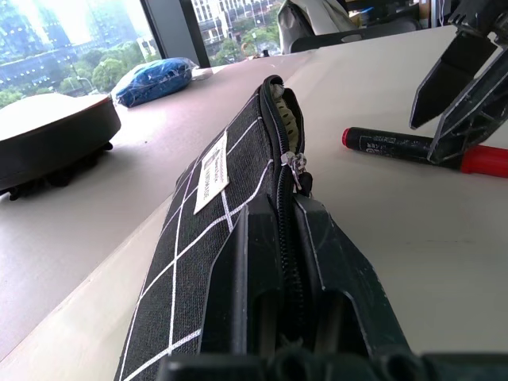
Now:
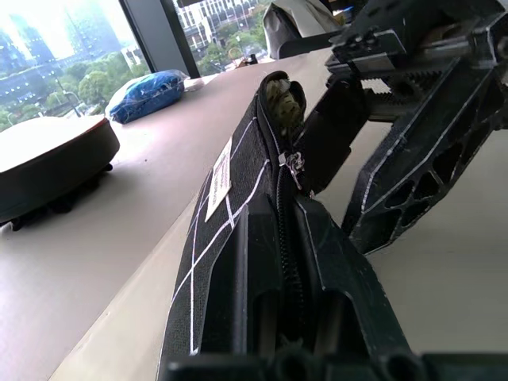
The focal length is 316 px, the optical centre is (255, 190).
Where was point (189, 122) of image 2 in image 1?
[192, 109]
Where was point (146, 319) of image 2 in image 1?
[125, 286]
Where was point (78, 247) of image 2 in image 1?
[70, 218]
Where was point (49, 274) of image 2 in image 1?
[40, 241]
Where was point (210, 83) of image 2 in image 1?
[218, 73]
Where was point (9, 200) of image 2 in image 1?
[8, 169]
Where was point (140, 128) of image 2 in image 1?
[144, 111]
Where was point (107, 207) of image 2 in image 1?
[103, 183]
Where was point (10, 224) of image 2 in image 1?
[8, 194]
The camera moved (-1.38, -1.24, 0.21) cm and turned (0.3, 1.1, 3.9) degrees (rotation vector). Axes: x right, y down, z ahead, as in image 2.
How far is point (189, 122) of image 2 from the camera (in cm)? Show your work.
Same point in image 1: (192, 109)
Lens distortion: small
Without the rotation = (192, 109) rotated by (-0.3, -1.1, -3.9) degrees = (180, 115)
Shift in x = 180 - 189 = -9 px, too small to triangulate
Depth by eye ≈ 49.3 cm
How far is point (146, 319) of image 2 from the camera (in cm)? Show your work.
Same point in image 1: (125, 286)
Lens distortion: small
Without the rotation = (125, 286) rotated by (-0.3, -1.1, -3.9) degrees = (125, 297)
Shift in y = 297 - 319 = -22 px
Pixels from centre = 297 - 190 = 107 px
Depth = (focal length * move down - pixels from centre * move ahead) / shift = (316 * (-1.24) - 107 * 0.21) / (-22) = (-391.84 - 22.47) / (-22) = -414.31 / (-22) = 18.8 cm
